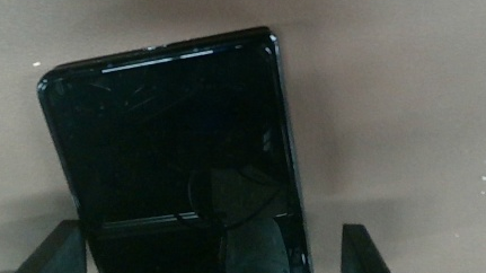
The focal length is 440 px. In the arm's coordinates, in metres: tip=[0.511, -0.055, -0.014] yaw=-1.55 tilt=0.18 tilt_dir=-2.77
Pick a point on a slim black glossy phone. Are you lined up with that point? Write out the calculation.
Slim black glossy phone: at (183, 175)
Going straight down, the gripper lands at: (217, 233)
Offset right in the picture: about -0.009 m
Offset up in the picture: about 0.036 m
Picture right, in the arm's axes = (cos(yaw), sin(yaw)) = (cos(-1.55), sin(-1.55)) = (0.021, -1.000)
Picture up, in the arm's axes = (-sin(yaw), cos(yaw)) = (1.000, 0.021)
Move = offset right * picture right + offset up * picture up = -0.009 * (0.021, -1.000) + 0.036 * (1.000, 0.021) = (0.036, 0.010) m
Target = tip + move = (0.511, -0.055) + (0.036, 0.010) = (0.547, -0.045) m
Length of the move = sqrt(0.036^2 + 0.010^2) = 0.037 m
Lined up (within 0.02 m)? 0.037 >= 0.02, so no
